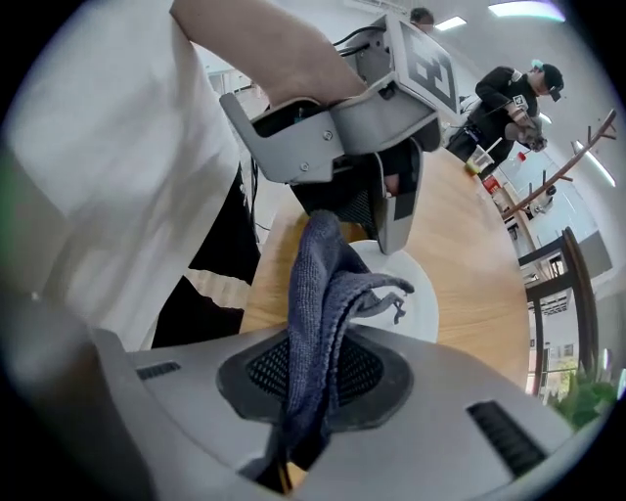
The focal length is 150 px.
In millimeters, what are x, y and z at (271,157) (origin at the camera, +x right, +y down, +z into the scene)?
(-24, -50, 72)

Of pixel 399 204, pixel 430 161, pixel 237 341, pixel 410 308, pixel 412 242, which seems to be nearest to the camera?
pixel 237 341

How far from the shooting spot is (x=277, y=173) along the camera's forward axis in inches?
3.06

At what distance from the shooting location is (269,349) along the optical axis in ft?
0.213

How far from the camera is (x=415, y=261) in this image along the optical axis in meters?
0.155

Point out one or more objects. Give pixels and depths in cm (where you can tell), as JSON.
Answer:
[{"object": "plate", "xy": [418, 295], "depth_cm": 14.5}, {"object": "person", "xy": [504, 93]}, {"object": "cloth", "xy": [320, 285], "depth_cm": 8.6}]

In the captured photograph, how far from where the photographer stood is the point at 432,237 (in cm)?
19.4

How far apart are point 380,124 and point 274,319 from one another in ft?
0.502

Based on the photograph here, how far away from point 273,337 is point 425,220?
0.260 metres

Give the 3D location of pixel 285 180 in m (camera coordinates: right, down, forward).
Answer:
(-0.018, -0.039, 0.081)

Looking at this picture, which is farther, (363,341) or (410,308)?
(410,308)

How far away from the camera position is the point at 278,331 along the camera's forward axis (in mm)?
83

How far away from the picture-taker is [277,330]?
0.277ft

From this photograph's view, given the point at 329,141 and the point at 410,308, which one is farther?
the point at 410,308

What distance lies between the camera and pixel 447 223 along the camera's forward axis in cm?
21.8

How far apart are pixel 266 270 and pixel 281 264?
1.5 cm

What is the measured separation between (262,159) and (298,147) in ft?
0.069

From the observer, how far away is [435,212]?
222 mm
